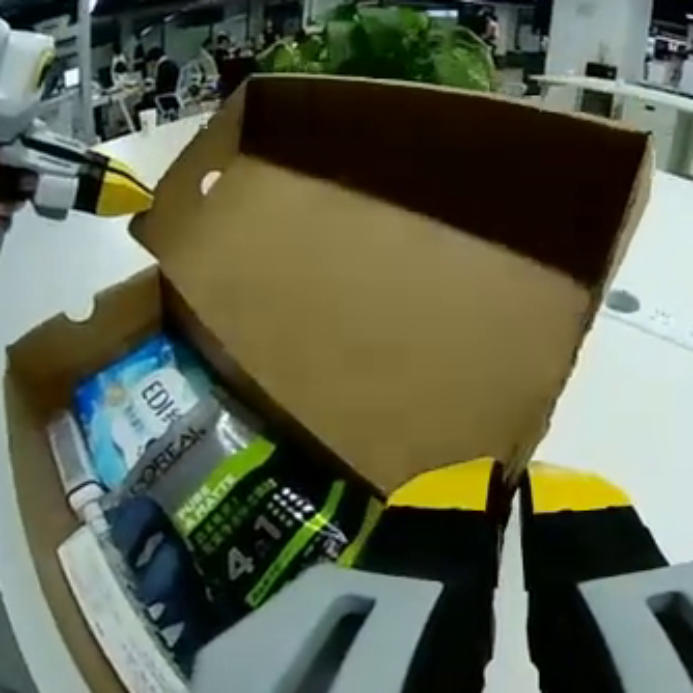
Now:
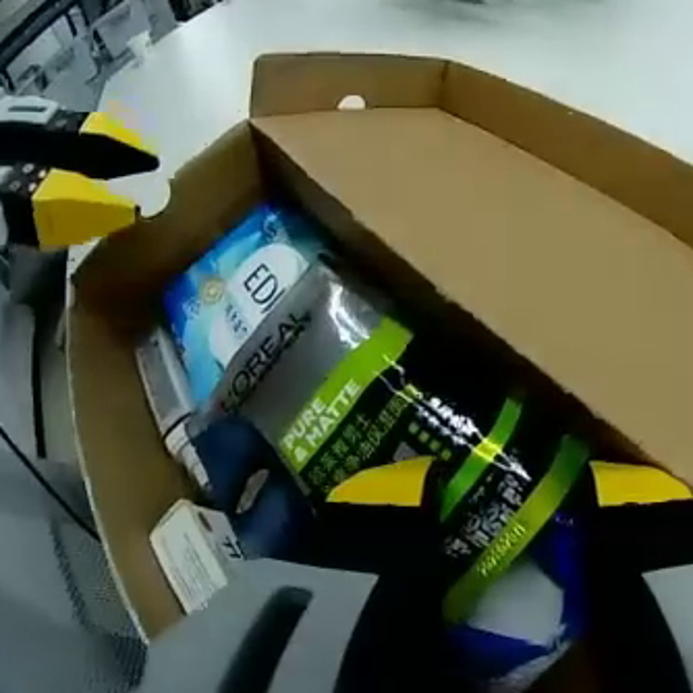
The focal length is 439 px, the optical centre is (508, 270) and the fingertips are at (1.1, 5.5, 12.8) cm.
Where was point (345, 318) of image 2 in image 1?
[229, 433]
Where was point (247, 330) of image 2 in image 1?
[146, 429]
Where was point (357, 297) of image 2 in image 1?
[239, 420]
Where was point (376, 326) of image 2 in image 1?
[252, 440]
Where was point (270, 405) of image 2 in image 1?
[170, 490]
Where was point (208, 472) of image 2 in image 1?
[111, 527]
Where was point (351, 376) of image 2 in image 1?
[230, 471]
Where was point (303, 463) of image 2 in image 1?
[191, 529]
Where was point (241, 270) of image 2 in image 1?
[140, 383]
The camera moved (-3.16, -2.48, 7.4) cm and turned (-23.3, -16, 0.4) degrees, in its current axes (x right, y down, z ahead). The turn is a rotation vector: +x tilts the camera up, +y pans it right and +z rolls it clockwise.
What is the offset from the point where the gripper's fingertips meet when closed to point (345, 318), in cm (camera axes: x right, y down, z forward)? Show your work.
In image 1: (229, 433)
Lens distortion: too large to triangulate
Depth by eye ~ 16.5 cm
Right of the camera ~ -6.5 cm
Down from the camera ~ 1.9 cm
Offset = (right, down, depth) - fingertips = (-6.5, 1.9, 16.5) - (1.1, 5.5, 12.8) = (-7.6, -3.6, 3.7) cm
Would the fingertips close on that exact spot? no
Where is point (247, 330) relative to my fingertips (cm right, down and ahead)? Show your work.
In image 1: (146, 429)
Lens distortion: too large to triangulate
Depth by eye ~ 19.0 cm
Right of the camera ~ -13.0 cm
Down from the camera ~ 3.0 cm
Offset = (right, down, depth) - fingertips = (-13.0, 3.0, 19.0) - (1.1, 5.5, 12.8) = (-14.1, -2.5, 6.2) cm
Would the fingertips close on that exact spot? no
